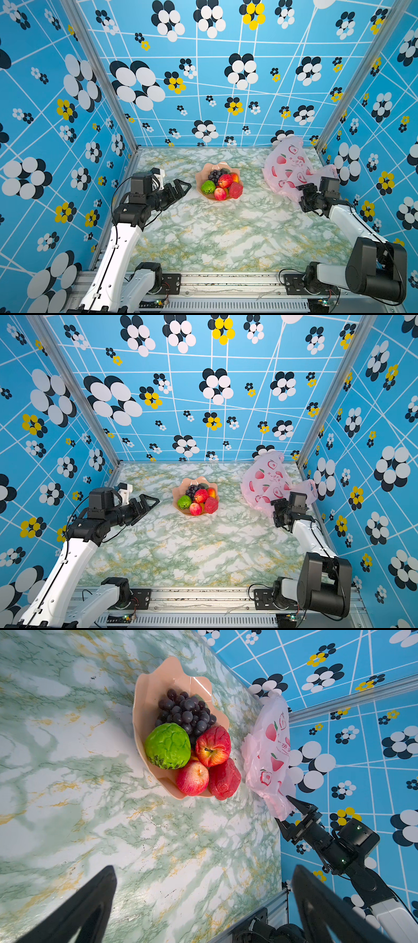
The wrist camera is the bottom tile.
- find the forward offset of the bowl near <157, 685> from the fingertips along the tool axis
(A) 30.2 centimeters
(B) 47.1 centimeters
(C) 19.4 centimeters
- A
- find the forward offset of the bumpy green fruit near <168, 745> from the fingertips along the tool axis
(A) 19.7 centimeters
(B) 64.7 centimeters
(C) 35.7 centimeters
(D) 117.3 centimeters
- A
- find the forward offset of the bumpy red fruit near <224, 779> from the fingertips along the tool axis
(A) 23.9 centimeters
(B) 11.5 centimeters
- A
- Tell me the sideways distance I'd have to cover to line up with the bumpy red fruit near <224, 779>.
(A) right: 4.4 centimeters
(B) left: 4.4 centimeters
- A
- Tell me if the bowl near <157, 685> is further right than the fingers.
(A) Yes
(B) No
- B
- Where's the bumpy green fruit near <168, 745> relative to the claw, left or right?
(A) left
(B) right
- A
